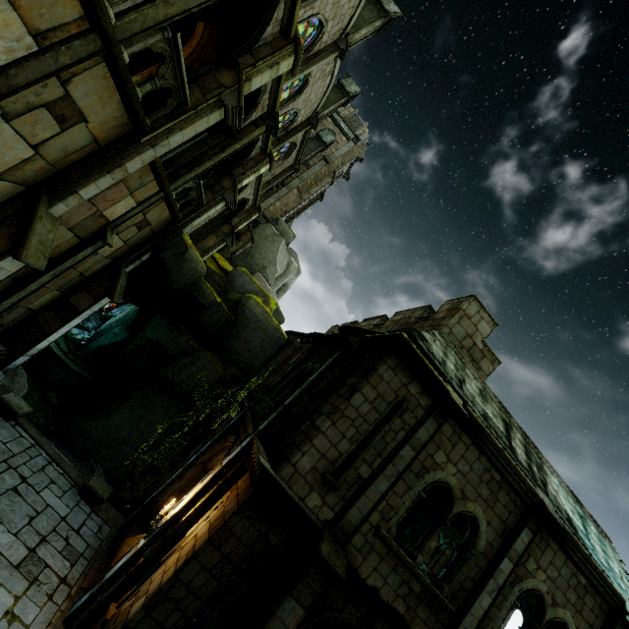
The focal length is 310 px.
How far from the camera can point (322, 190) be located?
3747 cm

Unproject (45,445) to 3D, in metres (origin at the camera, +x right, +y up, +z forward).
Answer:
(-9.10, -4.44, 10.65)

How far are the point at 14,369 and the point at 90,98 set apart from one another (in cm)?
1135

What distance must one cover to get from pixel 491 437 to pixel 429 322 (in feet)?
13.7

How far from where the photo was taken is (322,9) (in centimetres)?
1451

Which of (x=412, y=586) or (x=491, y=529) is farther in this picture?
(x=491, y=529)

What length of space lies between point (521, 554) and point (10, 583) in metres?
11.6

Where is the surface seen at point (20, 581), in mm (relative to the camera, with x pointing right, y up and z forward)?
(-6489, -5883, 6934)

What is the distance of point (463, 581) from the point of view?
7383 millimetres

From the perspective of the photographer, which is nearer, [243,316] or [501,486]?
[501,486]

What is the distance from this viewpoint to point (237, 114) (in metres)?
9.25

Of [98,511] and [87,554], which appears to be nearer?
[87,554]

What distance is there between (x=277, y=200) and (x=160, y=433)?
77.0 ft

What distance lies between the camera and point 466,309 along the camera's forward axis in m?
10.1

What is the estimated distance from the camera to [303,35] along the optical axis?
1540 centimetres

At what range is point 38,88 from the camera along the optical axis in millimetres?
5812

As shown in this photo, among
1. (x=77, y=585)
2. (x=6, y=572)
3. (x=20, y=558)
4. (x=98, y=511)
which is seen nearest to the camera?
(x=6, y=572)

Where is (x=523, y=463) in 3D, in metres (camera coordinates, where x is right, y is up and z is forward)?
(5.74, -4.09, 8.64)

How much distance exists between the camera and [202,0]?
6.58m

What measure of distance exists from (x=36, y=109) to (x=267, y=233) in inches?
932

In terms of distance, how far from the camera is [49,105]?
620cm

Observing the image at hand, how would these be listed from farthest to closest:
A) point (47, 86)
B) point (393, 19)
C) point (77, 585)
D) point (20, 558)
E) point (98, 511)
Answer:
point (393, 19), point (98, 511), point (77, 585), point (20, 558), point (47, 86)

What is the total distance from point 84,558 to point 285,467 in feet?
23.0
